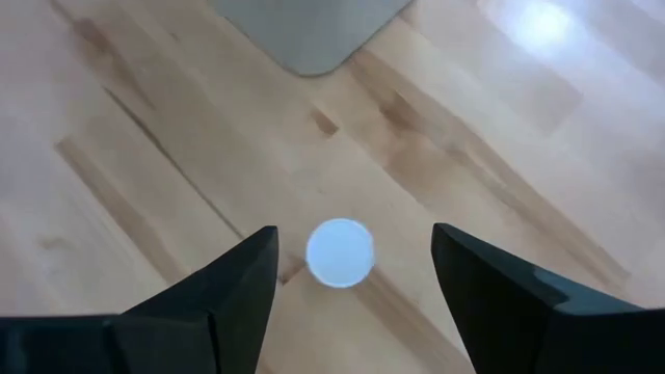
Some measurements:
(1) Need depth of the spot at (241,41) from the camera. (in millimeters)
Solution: Around 228 millimeters
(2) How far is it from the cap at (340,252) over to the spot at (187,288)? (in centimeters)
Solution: Around 7.0 centimeters
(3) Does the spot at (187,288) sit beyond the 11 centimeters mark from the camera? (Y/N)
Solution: N
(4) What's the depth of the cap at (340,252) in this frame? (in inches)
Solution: Around 5.1 inches
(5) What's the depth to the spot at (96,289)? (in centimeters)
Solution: Around 18.5 centimeters
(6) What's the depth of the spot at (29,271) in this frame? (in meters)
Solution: Around 0.188 meters
